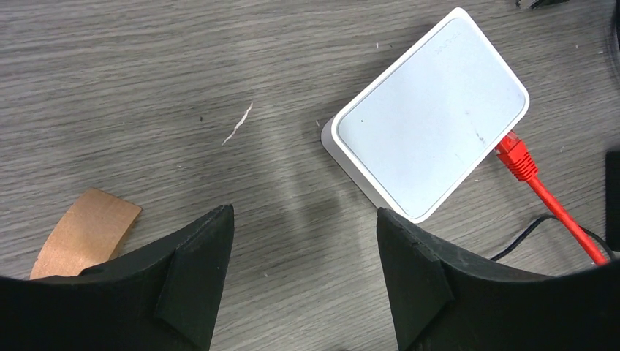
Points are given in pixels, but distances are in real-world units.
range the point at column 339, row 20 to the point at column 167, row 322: 164 millimeters
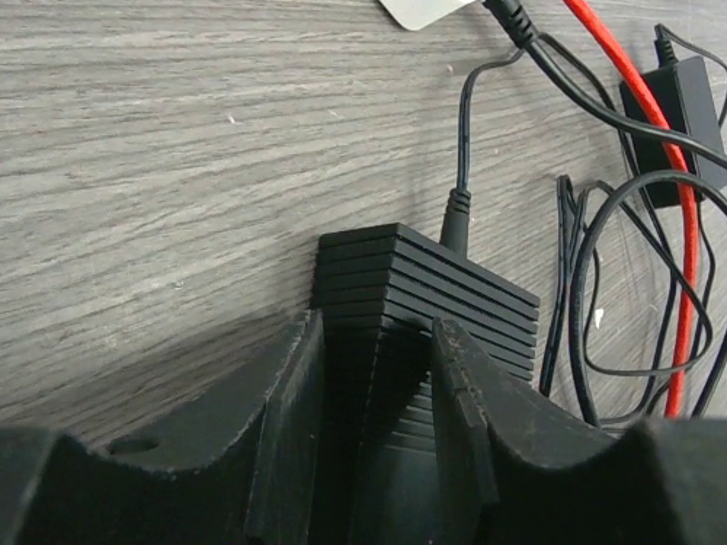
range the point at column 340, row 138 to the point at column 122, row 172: 64 millimeters
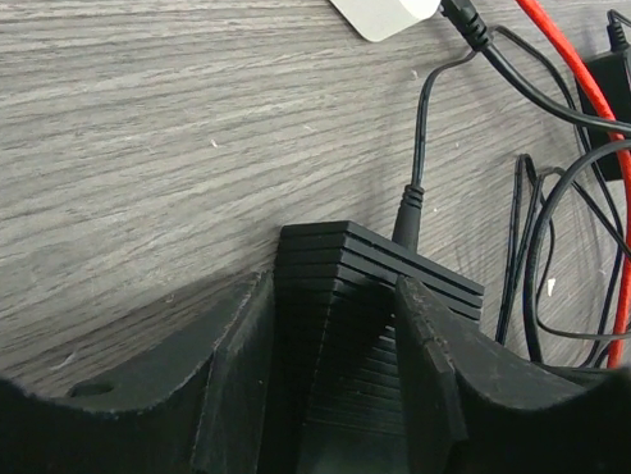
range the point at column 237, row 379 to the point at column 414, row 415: 35 millimeters
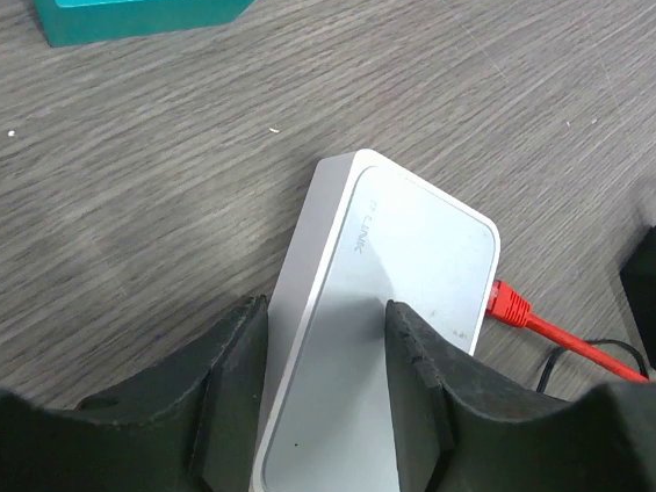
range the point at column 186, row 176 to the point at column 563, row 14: 194 millimeters
